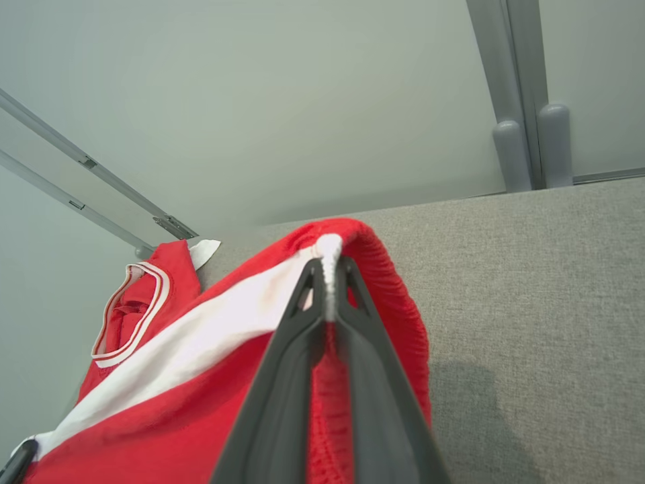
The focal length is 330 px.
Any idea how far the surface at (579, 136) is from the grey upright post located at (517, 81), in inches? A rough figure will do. 5
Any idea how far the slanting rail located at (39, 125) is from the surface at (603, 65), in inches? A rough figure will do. 40
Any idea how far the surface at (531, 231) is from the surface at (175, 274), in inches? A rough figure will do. 15
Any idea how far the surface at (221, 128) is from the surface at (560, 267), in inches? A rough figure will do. 22
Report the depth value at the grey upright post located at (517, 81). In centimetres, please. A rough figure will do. 42
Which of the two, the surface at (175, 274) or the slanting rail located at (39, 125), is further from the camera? slanting rail located at (39, 125)
